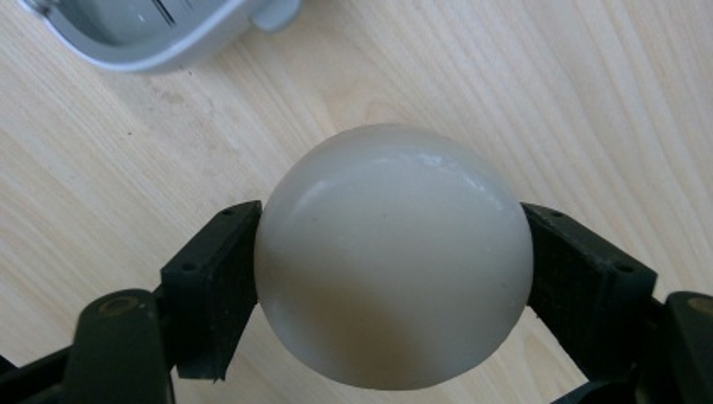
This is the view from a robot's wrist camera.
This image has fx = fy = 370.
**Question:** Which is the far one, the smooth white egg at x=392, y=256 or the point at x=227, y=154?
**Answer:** point at x=227, y=154

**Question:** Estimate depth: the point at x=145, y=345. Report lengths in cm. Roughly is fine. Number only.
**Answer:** 5

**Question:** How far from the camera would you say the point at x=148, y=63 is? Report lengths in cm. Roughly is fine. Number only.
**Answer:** 12

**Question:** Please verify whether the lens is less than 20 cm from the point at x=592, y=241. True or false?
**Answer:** true

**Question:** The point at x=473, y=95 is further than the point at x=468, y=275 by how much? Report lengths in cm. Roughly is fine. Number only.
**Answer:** 11

